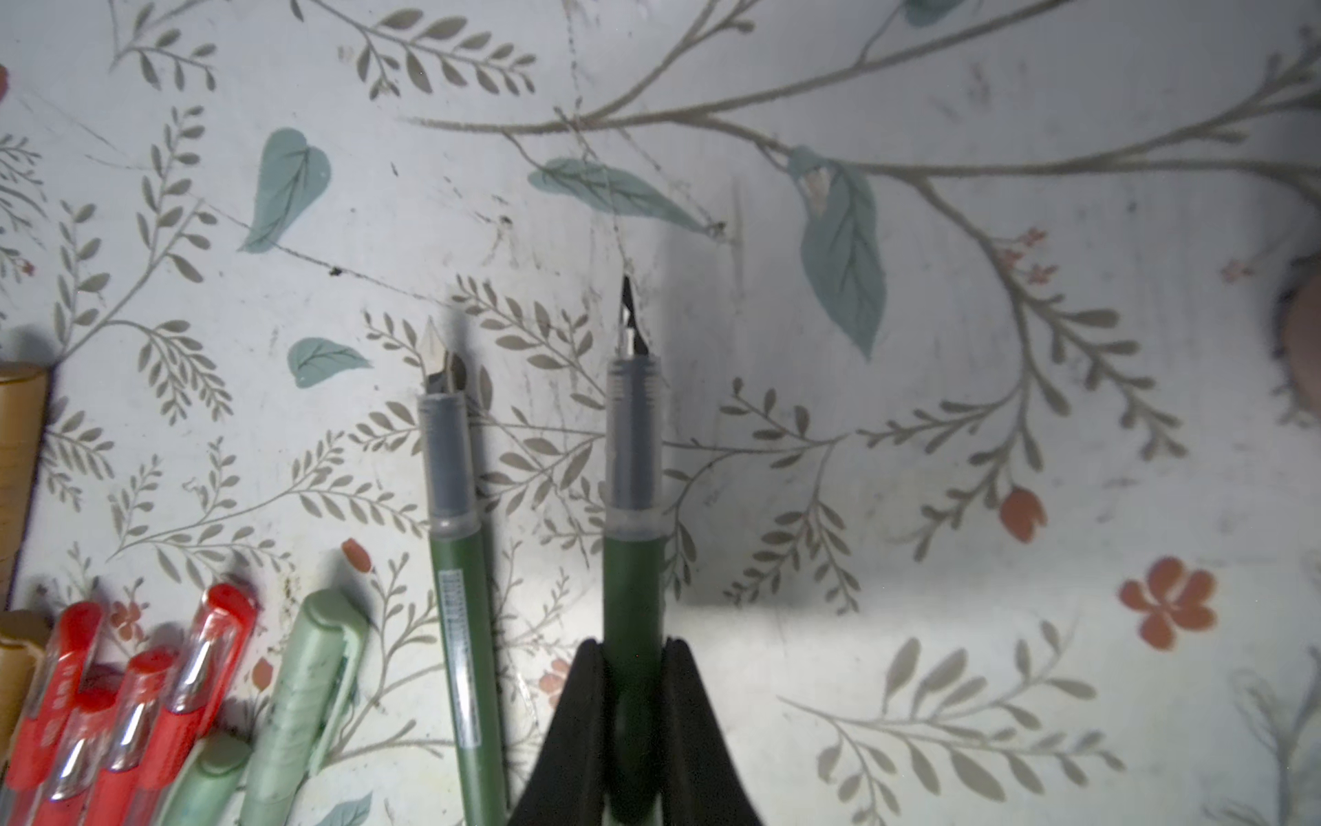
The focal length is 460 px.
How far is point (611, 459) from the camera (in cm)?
8.4
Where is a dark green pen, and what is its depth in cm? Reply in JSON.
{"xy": [635, 703], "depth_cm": 7.7}
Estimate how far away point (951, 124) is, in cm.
8.6
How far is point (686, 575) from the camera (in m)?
0.11
